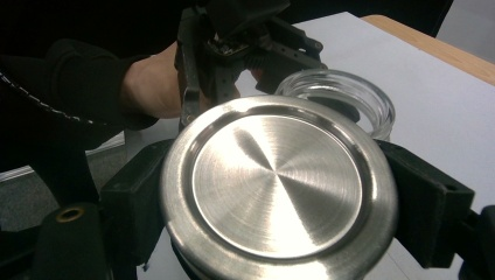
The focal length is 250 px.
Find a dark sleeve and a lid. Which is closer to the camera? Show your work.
Dark sleeve: pixel (75, 78), depth ~ 23.4 cm
Lid: pixel (279, 195), depth ~ 7.1 cm
Compare the depths: 7.1 < 23.4
Closer: lid
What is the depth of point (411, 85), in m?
0.372
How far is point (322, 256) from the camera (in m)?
0.061
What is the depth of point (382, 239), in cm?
6.3
